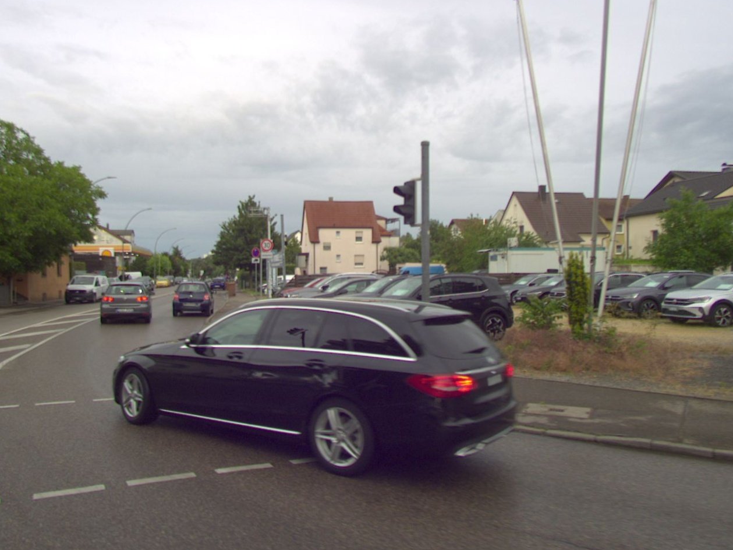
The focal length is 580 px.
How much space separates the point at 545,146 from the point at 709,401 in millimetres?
5871

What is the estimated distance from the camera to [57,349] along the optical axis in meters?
12.9

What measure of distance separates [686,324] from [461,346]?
15662 mm

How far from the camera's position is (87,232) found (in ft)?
113

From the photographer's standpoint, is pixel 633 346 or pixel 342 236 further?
pixel 342 236

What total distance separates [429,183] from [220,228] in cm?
5290

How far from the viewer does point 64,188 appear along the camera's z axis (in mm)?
33760

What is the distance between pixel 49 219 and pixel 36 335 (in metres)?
15.2

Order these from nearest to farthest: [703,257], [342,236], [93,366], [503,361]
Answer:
[503,361] < [93,366] < [703,257] < [342,236]

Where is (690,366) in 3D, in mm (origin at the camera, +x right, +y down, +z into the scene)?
(5150, 1429, 9868)

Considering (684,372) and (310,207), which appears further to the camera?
(310,207)

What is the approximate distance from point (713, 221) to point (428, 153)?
99.8 feet

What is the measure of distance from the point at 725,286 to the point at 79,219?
30.9 meters

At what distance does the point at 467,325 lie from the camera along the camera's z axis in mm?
4556

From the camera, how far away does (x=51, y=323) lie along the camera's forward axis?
67.9 feet

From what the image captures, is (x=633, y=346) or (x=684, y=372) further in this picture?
(x=633, y=346)

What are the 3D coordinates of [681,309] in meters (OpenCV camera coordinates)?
(8.92, 0.96, 17.59)

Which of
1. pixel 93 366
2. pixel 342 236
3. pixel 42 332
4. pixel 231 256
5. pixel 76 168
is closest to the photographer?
pixel 93 366

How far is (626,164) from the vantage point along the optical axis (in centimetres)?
1149

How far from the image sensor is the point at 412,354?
454 centimetres

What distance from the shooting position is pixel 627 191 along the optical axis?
11.6m

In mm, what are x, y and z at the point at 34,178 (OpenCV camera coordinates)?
(-19268, -5457, 32036)

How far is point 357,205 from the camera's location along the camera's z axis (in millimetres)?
74549
